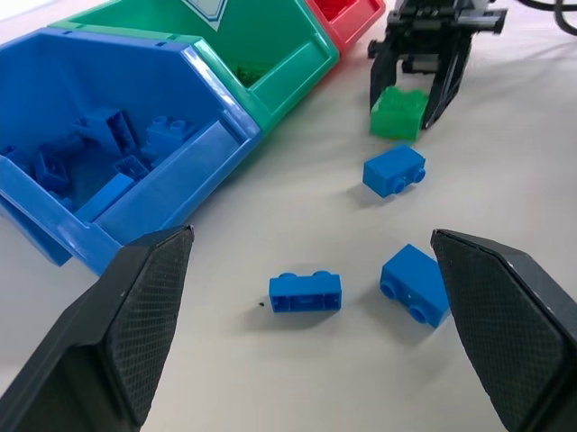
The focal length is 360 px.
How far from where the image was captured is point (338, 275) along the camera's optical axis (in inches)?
6.39

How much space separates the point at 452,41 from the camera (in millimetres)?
256

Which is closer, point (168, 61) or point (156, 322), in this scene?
point (156, 322)

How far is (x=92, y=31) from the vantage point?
23.6 cm

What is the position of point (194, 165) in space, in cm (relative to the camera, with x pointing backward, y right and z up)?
(-18.9, -5.0, 2.8)

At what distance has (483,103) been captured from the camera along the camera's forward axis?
267 mm

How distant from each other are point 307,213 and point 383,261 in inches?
2.12

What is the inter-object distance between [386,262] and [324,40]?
19.4cm

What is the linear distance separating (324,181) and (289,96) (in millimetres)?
69

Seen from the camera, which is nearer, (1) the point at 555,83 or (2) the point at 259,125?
(2) the point at 259,125

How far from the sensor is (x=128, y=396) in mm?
62

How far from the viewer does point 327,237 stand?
19.6 centimetres

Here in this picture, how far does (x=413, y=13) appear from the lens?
266 millimetres

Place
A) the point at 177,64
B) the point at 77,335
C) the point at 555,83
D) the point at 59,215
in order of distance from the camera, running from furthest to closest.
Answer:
the point at 555,83
the point at 177,64
the point at 59,215
the point at 77,335

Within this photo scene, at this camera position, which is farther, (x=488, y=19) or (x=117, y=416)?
(x=488, y=19)

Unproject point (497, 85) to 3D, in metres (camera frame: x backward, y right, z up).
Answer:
(-0.283, 0.168, 0.106)

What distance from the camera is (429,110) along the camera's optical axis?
0.243m

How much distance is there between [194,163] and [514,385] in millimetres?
165

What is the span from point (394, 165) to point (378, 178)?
1.3 centimetres

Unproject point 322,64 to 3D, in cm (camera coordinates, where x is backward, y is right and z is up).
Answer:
(-28.0, 2.7, 12.1)

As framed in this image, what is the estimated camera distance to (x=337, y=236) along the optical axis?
0.196 meters

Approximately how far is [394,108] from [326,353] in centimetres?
17.1

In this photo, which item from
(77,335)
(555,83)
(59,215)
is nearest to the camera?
(77,335)
